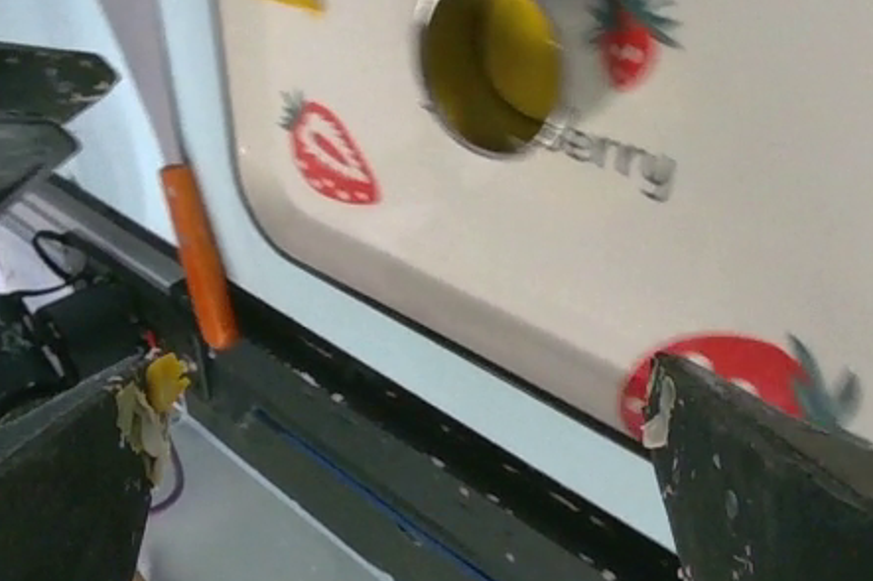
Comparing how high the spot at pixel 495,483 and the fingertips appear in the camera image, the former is lower.
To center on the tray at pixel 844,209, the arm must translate right.
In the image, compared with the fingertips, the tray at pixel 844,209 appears higher.
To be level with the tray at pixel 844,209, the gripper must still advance 8.0 cm.
